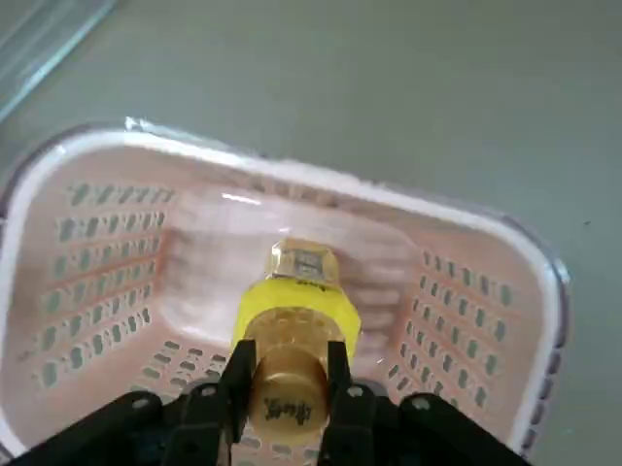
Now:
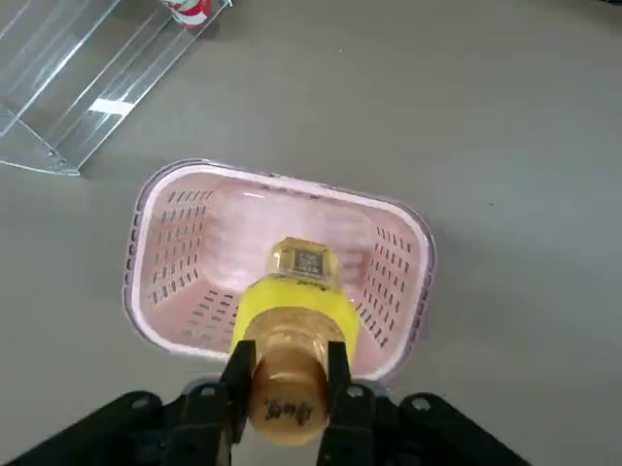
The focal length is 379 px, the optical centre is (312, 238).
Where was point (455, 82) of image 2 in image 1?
[542, 41]
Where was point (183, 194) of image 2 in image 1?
[111, 191]
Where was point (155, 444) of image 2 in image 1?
on the gripper
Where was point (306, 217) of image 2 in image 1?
[317, 235]
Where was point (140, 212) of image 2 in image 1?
[6, 218]
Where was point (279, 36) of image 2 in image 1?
out of view
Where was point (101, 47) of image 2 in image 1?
out of view
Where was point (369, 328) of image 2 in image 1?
hidden
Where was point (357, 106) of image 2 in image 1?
[397, 72]
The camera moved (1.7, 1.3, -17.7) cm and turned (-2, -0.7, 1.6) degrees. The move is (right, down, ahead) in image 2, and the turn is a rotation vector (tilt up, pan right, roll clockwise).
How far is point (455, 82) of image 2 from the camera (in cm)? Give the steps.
Match in image 1: (542, 41)
Lens distortion: small
With the camera's turn undone = (542, 41) rotated by (2, 0.7, -1.6) degrees = (547, 16)
Disparity in x = 547 − 455 = 92 px
Pixels from centre = 547 − 312 = 235 px
Depth = (focal length × move right − pixels from centre × move ahead) ÷ disparity = (379 × 1.7 − 235 × (-17.7)) ÷ 92 = (644.3 − (-4159.5)) ÷ 92 = 4803.8 ÷ 92 = 52.2 cm
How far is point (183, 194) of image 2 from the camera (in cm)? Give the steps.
Match in image 1: (111, 191)
Lens distortion: small
With the camera's turn undone = (111, 191) rotated by (2, 0.7, -1.6) degrees = (115, 183)
Disparity in x = 115 − 183 = -68 px
Pixels from centre = 115 − 312 = -197 px
Depth = (focal length × move right − pixels from centre × move ahead) ÷ disparity = (379 × 1.7 − (-197) × (-17.7)) ÷ (-68) = (644.3 − 3486.9) ÷ (-68) = -2842.6 ÷ (-68) = 41.8 cm
